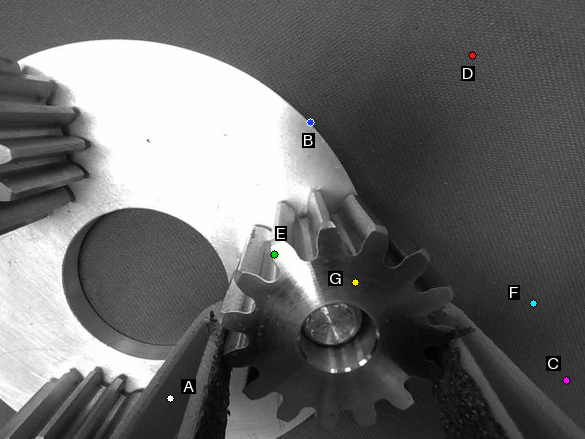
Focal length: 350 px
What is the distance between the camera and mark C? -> Approximately 124 millimeters.
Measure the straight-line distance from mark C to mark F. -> Approximately 35 millimeters.
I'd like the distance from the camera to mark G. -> Approximately 69 millimeters.
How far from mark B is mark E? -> Approximately 45 millimeters.
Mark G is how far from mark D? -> Approximately 74 millimeters.
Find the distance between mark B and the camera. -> Approximately 98 millimeters.
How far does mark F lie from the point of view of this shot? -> Approximately 116 millimeters.
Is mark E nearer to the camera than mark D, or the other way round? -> Mark E.
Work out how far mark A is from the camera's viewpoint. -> Approximately 65 millimeters.
